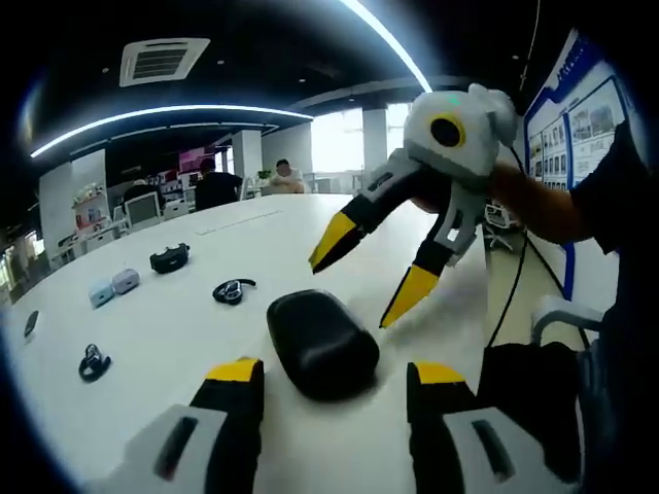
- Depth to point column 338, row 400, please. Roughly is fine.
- 10 centimetres
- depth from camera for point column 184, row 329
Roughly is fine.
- 15 centimetres
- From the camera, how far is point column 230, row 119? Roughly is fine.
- 409 centimetres
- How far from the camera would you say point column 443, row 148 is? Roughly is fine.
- 13 centimetres
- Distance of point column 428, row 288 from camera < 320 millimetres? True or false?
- true
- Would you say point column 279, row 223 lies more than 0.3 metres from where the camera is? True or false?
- true
